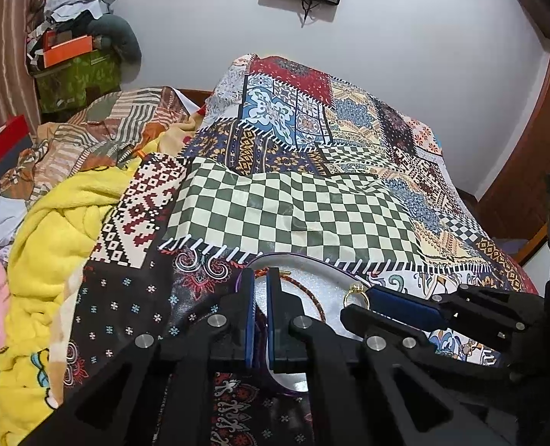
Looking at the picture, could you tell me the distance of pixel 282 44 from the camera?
103.7cm

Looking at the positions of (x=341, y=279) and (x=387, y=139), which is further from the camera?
(x=387, y=139)

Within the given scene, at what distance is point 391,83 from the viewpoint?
3.744ft

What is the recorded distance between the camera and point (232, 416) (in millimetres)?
110

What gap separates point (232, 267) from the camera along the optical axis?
18.1cm

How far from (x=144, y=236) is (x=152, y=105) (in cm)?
72.8

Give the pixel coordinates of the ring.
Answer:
(355, 297)

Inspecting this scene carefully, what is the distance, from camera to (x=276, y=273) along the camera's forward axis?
0.115 m

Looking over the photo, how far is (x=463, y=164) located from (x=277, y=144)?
78.01 inches

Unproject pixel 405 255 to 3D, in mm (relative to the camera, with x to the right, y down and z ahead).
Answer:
(128, 33, 206)

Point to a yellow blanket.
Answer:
(52, 237)

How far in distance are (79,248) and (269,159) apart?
32.3 cm

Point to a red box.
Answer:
(2, 146)

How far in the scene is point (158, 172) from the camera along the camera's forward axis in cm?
23.9

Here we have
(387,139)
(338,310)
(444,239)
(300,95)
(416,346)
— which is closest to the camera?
(416,346)

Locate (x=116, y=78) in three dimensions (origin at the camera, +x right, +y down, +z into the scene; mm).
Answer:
(-984, -905, 1015)

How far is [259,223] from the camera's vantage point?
0.210 metres

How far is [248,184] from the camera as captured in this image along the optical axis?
0.748ft

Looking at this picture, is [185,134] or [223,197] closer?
[223,197]
